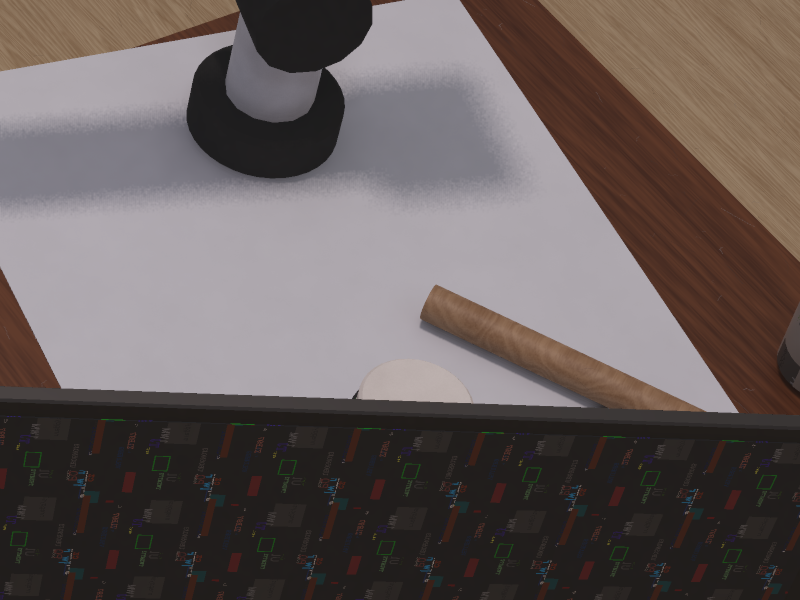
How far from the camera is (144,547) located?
1.171 m

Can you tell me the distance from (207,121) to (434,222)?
16.7 centimetres

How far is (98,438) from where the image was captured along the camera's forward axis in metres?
1.116

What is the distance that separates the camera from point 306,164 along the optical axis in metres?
1.928

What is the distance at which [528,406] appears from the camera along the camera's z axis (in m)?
1.146

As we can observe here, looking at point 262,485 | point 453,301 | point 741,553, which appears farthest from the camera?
point 453,301

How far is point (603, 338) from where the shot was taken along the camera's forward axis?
189.1 cm

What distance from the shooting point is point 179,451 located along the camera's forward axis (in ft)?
3.702

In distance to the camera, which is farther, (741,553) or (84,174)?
(84,174)

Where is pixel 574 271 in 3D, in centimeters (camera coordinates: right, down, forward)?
(11.7, -1.9, 192.8)

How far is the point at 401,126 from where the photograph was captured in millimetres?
1991

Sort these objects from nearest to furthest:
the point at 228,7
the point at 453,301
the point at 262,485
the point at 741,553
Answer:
the point at 262,485 < the point at 741,553 < the point at 453,301 < the point at 228,7

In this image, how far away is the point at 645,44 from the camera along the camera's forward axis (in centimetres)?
329.4

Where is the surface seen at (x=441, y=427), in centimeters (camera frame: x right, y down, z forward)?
(1.6, 5.1, 113.8)

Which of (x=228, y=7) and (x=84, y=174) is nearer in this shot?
(x=84, y=174)

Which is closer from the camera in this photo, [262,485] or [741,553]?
[262,485]

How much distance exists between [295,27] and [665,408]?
1.112 feet

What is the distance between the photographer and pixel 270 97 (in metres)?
1.900

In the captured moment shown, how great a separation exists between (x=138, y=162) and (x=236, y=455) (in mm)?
803

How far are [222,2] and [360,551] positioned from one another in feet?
6.755

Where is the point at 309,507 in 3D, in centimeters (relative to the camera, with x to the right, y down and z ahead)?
(-3.7, 8.4, 116.5)

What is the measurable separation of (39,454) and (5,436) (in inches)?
0.69

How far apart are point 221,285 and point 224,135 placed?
0.113 meters
